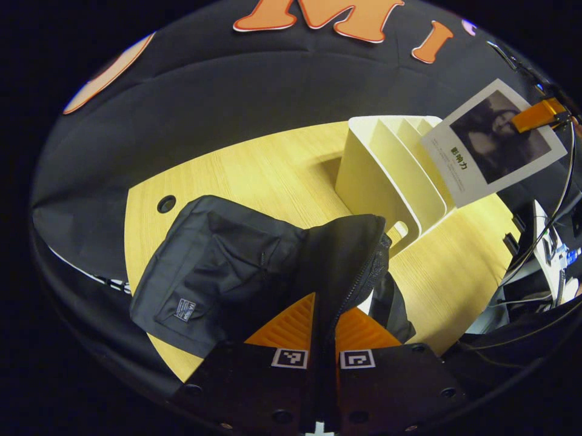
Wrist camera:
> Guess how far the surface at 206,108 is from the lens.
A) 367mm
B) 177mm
A
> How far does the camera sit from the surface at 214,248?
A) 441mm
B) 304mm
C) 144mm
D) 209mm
B
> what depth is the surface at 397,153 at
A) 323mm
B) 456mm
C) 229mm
A
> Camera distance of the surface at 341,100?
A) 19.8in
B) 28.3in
A
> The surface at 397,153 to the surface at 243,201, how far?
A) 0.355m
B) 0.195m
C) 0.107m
A
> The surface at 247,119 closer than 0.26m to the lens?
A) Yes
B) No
B
